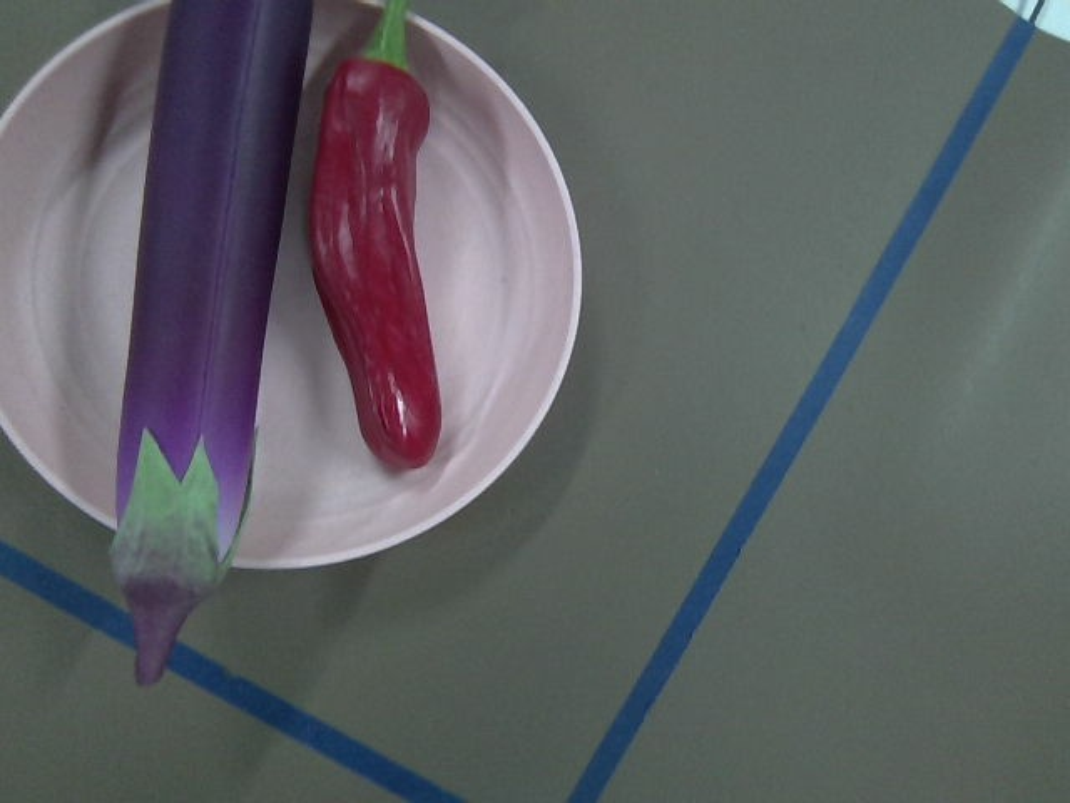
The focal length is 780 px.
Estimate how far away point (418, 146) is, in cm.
26.5
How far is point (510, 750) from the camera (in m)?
0.28
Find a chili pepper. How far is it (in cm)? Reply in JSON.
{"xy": [377, 109], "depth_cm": 24.7}
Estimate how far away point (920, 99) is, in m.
0.32
